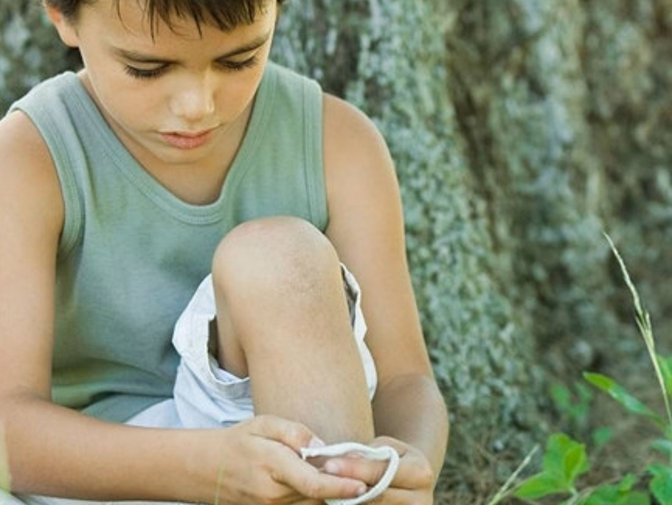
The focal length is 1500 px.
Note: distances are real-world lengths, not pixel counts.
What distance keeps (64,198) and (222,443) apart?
48cm

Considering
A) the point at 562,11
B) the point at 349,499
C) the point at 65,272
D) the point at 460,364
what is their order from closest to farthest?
the point at 349,499
the point at 65,272
the point at 460,364
the point at 562,11

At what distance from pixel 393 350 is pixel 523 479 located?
593 mm

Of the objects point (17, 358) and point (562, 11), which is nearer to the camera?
point (17, 358)

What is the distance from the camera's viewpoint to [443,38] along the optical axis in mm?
3062

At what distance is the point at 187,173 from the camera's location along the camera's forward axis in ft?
7.62

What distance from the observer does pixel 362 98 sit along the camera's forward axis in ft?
9.42

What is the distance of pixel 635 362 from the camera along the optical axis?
3473 mm

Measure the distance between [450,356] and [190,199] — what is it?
2.45 feet

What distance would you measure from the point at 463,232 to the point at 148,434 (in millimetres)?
1054

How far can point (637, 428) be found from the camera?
323cm

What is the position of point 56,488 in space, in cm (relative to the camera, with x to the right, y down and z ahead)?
(-39, 33, 211)

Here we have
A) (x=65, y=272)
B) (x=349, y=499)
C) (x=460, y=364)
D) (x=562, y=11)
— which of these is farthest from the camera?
(x=562, y=11)

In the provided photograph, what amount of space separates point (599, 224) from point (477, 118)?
0.44 metres

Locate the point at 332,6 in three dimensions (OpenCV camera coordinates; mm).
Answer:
(-6, -470, 2867)

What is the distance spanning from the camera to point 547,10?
134 inches

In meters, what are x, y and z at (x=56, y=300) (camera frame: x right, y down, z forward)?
(-0.42, 0.07, 2.30)

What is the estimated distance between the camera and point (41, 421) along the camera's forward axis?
6.80 ft

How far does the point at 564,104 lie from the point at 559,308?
47 cm

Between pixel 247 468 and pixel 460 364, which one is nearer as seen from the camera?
pixel 247 468

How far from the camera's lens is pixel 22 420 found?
2.08 metres

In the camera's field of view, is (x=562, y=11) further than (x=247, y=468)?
Yes

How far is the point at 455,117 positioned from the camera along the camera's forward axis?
316 cm
